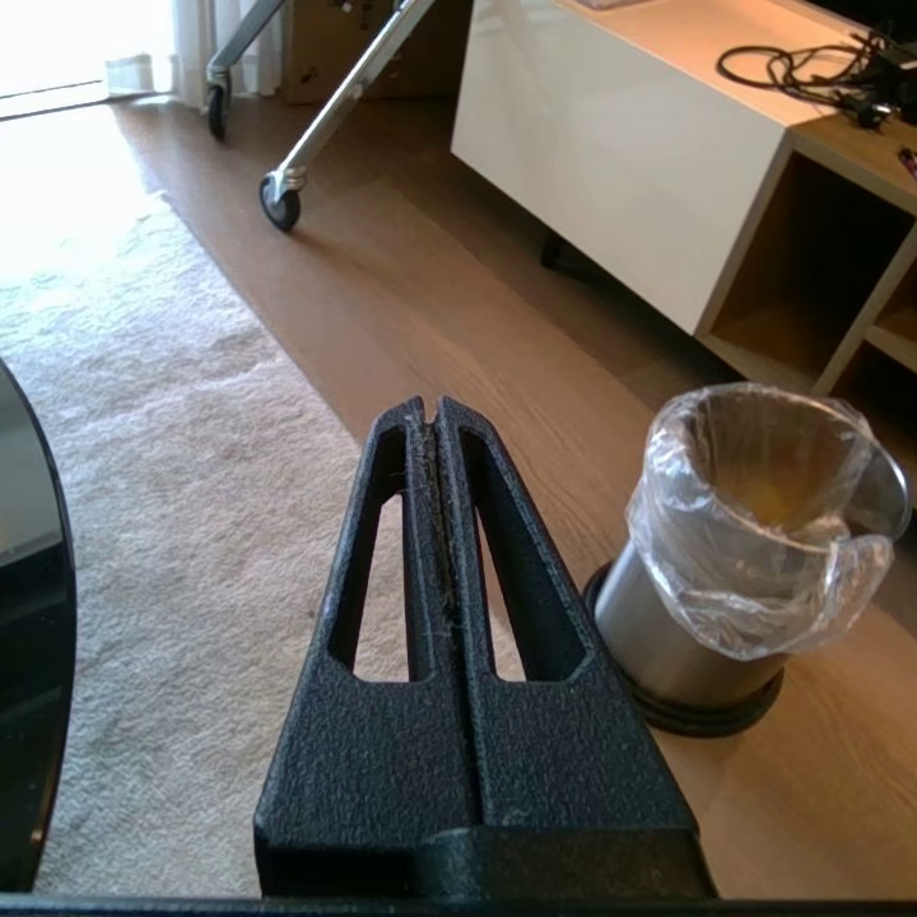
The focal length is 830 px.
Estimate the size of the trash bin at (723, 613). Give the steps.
Actual size: about 36.7 cm
Endpoints: (675, 732), (811, 398)
Size in pixels = sqrt((811 - 675)^2 + (732 - 398)^2) = 361 px
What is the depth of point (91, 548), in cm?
99.0
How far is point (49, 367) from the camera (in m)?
1.203
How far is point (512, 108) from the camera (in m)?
1.355
